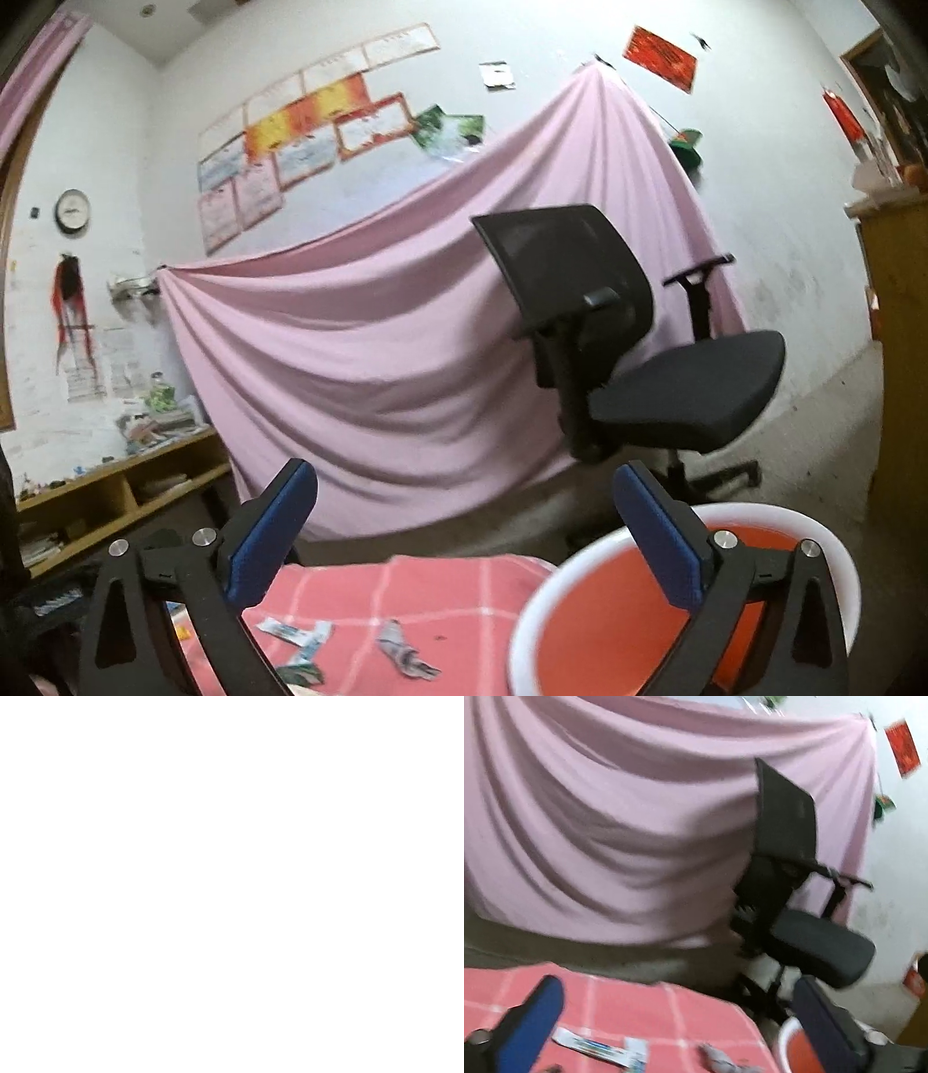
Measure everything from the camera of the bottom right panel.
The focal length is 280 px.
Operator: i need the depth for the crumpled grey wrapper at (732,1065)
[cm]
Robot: 24
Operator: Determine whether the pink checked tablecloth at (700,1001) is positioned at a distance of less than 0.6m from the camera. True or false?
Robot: True.
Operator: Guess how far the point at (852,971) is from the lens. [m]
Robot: 0.61
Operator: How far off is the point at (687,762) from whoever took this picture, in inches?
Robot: 37
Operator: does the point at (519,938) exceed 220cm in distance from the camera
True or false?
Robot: False.
